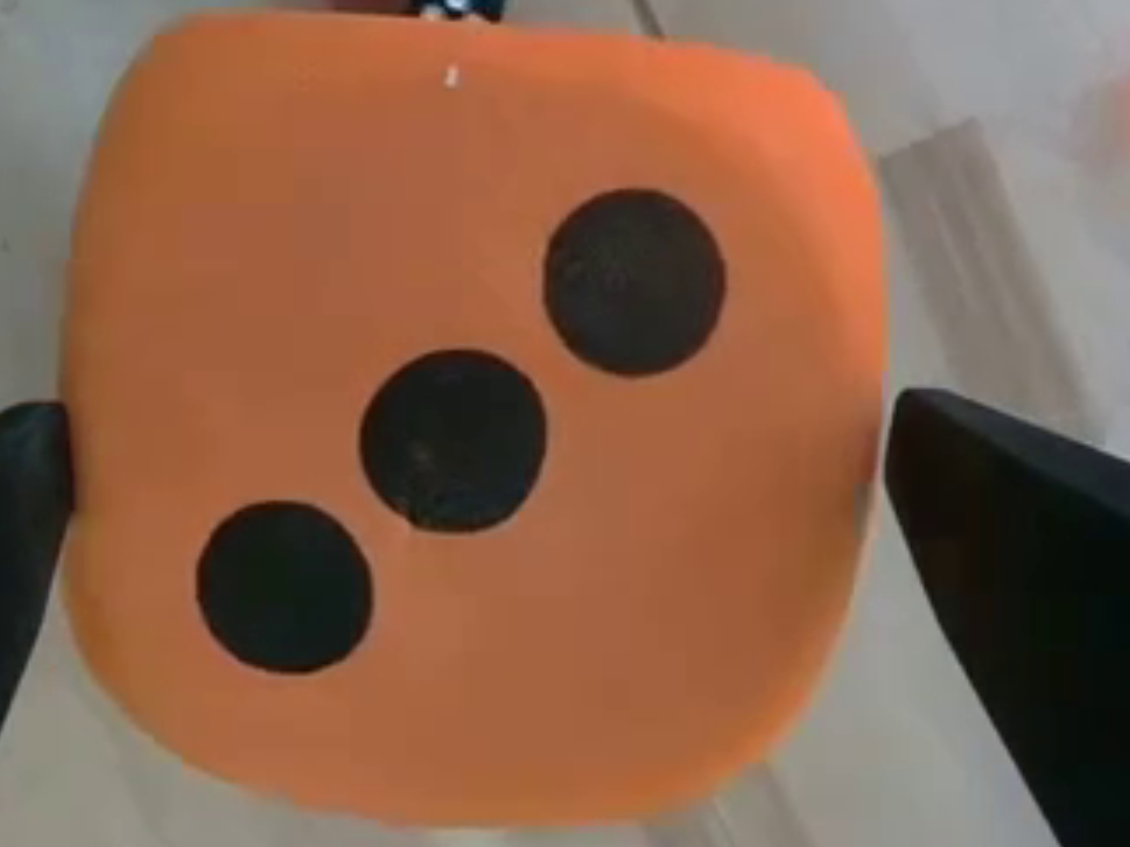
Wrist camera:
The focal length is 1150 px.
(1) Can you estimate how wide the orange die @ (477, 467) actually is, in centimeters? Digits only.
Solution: 7.5
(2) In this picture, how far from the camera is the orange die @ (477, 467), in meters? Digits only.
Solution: 0.106
